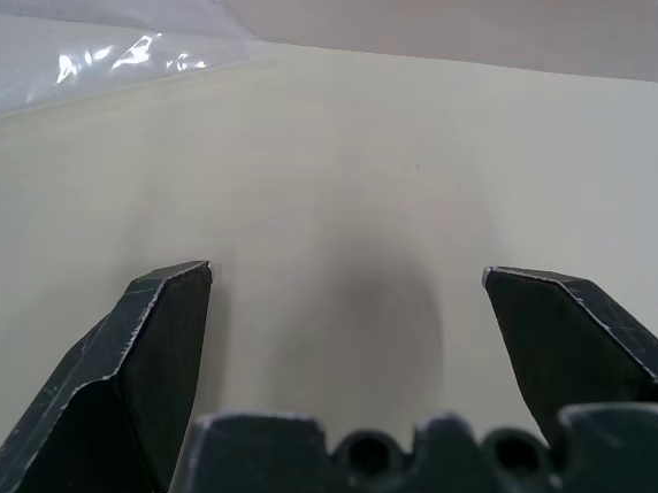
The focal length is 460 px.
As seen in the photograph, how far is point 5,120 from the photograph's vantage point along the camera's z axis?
115 millimetres

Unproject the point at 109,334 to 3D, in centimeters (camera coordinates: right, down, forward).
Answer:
(-3.1, 1.2, 6.2)

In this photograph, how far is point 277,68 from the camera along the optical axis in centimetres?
14.0

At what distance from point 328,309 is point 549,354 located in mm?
49

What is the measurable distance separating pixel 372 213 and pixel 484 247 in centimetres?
3.2

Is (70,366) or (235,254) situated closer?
(70,366)

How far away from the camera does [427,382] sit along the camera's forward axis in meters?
0.10

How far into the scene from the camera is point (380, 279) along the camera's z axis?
4.52 inches

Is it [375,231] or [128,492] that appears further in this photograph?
[375,231]

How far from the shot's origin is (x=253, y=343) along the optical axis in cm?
10.2

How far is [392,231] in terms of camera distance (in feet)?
0.40

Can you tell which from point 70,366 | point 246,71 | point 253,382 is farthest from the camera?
point 246,71

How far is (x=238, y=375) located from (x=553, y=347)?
6.3 centimetres

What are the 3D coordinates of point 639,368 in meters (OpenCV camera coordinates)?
(0.041, 0.016, 0.061)

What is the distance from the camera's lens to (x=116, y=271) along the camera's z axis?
0.338ft

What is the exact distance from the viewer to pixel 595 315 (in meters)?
0.07

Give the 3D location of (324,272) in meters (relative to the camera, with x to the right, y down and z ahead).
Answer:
(-0.001, 0.007, 0.113)

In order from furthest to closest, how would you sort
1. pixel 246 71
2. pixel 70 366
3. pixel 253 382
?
pixel 246 71, pixel 253 382, pixel 70 366

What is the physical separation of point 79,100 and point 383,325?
0.10m

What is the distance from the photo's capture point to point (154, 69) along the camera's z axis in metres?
0.13

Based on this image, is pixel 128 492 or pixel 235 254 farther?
pixel 235 254

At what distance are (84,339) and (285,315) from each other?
4.9 cm
